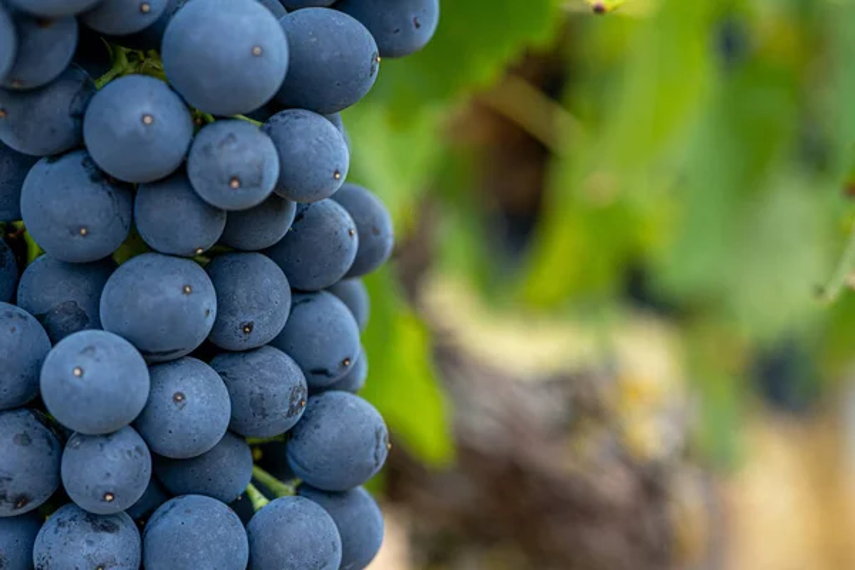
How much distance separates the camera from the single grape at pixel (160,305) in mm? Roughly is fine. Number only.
188
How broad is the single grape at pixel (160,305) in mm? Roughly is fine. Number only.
14
